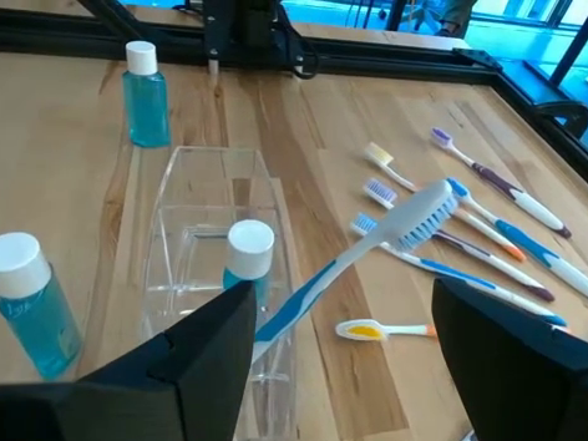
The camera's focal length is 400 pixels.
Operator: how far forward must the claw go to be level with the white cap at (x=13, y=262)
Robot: about 0.056 meters
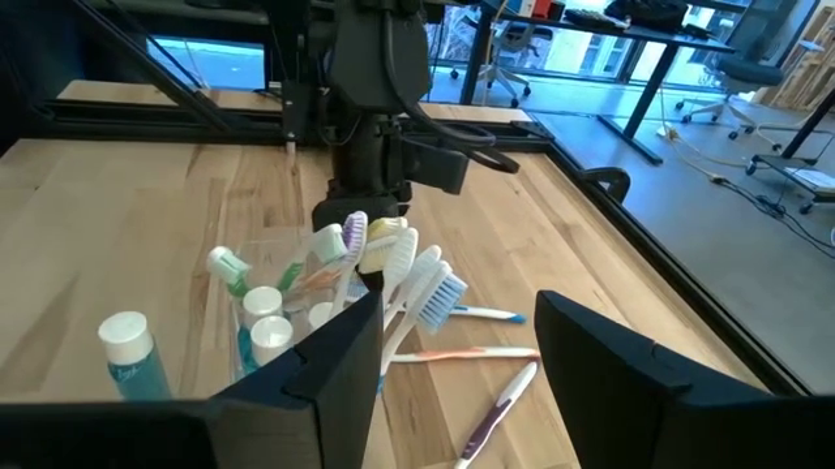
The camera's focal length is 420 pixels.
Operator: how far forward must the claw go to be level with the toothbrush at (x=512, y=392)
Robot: about 0.177 meters
